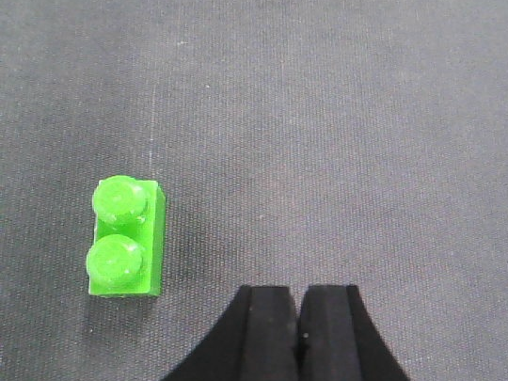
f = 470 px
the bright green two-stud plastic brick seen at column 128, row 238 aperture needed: 40 millimeters.
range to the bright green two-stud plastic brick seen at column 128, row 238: 246 millimeters.
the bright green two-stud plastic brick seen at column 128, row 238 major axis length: 63 millimeters.
